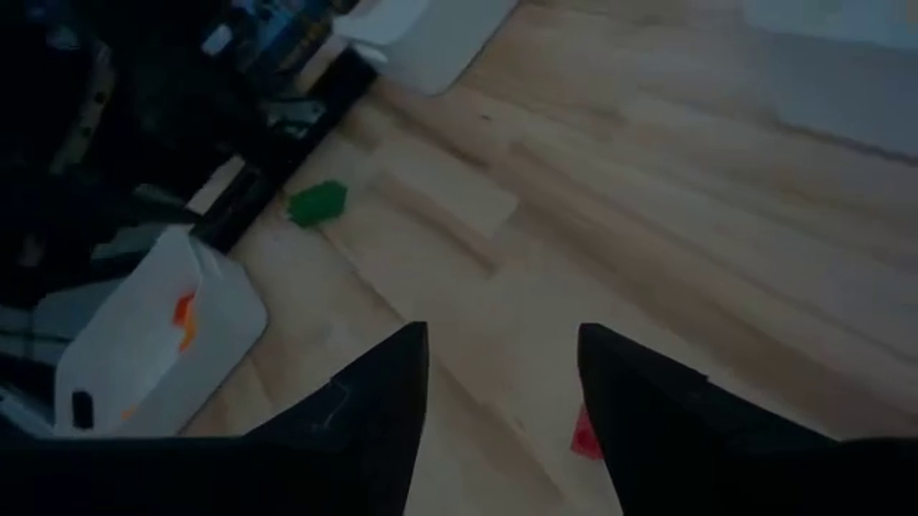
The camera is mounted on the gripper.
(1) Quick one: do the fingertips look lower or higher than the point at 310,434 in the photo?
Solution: In the photo, the fingertips appear higher than the point at 310,434.
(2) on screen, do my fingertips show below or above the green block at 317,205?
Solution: In the image, the fingertips are below the green block at 317,205.
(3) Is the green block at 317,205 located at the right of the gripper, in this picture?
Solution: No.
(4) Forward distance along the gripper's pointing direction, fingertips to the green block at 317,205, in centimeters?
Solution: 37.1 cm from the fingertips.
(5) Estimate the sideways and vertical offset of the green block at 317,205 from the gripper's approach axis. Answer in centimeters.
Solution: Shift 16.2 cm left and 6.0 cm down.
